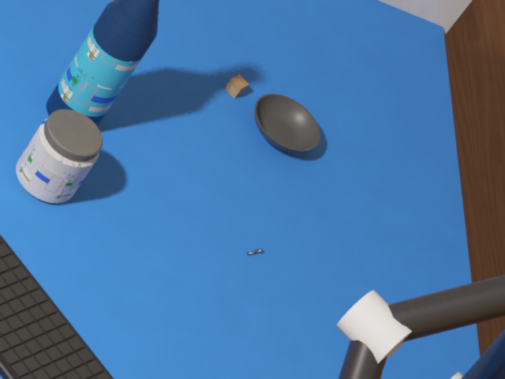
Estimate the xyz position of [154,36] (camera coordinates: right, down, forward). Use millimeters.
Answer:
(-127, -198, 2669)

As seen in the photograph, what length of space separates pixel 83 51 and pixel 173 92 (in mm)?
255

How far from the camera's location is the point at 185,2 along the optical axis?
3071 millimetres

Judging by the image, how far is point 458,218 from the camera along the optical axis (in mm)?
3056

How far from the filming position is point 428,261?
2.957 meters

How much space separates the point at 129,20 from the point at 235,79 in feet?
1.209

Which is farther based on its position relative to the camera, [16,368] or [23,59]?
[23,59]

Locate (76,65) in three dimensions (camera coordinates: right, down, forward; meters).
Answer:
(-0.232, -0.164, 2.709)

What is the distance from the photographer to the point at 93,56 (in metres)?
2.679

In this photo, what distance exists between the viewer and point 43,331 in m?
2.491

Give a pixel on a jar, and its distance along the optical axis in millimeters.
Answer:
(59, 155), 2599 millimeters

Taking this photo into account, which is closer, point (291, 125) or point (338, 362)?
point (338, 362)

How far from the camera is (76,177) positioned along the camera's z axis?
2.626m

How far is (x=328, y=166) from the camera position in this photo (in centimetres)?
298.5

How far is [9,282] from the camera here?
2.512m

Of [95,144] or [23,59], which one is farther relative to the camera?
[23,59]

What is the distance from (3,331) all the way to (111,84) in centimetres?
40.9

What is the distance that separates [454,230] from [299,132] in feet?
0.898
